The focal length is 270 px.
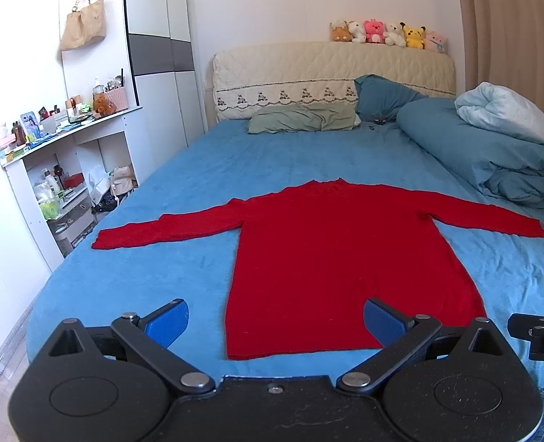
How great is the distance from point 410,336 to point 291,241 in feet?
1.531

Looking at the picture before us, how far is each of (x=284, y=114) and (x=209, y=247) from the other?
1169 millimetres

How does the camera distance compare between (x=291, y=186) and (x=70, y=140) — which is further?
(x=70, y=140)

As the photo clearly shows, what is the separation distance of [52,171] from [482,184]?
1.849 m

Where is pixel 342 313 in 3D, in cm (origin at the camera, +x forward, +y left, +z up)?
(36.5, -10.1, -13.3)

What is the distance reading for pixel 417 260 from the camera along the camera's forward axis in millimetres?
445

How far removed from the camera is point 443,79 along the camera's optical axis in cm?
151.1

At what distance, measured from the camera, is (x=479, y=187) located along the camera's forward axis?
0.657 m

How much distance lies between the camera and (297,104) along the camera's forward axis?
1.606 meters

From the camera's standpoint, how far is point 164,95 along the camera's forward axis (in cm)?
145.2

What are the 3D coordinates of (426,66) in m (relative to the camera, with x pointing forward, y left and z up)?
(1.511, -1.111, 1.156)

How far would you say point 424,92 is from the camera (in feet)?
5.177

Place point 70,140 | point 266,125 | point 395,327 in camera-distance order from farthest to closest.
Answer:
point 266,125, point 70,140, point 395,327

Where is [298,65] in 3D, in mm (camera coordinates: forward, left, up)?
(1678, -179, 1099)

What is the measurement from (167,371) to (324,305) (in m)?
0.352

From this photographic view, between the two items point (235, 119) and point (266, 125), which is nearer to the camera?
point (266, 125)

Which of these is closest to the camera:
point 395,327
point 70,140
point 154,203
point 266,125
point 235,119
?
point 395,327

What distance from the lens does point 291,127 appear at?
1484 millimetres

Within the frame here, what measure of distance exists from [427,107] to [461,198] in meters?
0.682

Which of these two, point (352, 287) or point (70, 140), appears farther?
point (70, 140)

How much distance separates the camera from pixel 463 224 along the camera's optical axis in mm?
528

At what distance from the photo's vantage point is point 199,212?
68.0 centimetres

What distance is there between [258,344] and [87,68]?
1.682 meters
